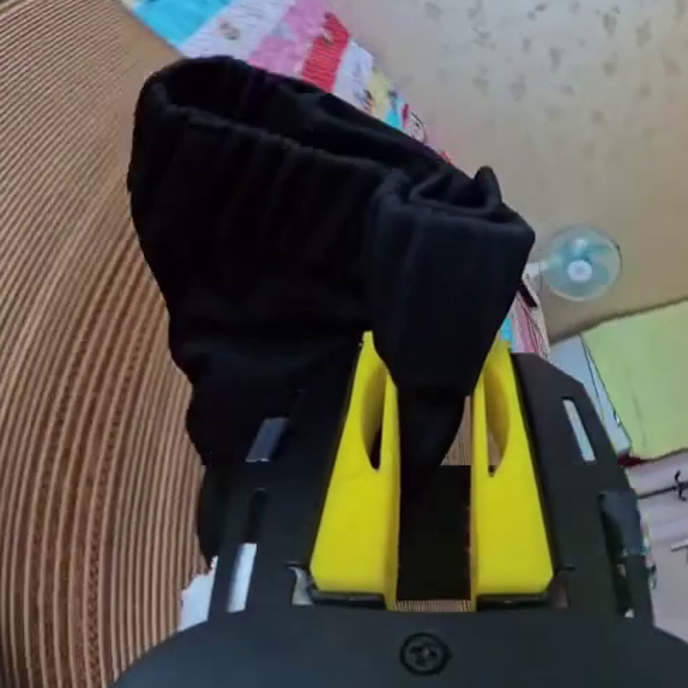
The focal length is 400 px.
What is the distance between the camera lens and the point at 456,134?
4.957 feet

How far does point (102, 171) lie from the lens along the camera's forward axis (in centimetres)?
46.8

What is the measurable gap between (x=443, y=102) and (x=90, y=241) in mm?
1447

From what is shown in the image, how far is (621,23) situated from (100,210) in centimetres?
172.8

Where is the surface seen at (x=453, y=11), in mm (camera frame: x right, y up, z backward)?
(309, 1171, -1073)

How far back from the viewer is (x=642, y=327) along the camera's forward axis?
2.354m

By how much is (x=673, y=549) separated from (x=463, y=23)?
3392 mm

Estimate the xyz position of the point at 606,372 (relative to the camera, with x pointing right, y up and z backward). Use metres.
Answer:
(1.881, -0.215, -2.443)

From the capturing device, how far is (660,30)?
2.955 feet

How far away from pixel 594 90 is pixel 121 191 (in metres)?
1.702

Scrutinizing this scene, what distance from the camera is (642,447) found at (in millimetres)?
2146

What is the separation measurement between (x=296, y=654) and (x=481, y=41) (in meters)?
1.667

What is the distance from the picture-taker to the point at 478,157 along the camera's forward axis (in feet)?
5.195

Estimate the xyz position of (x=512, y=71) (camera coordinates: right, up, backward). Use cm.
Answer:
(59.2, 106.9, -122.9)

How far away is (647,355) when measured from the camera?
2.281 metres

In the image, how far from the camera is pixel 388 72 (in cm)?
131.6

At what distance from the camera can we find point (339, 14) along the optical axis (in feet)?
3.731
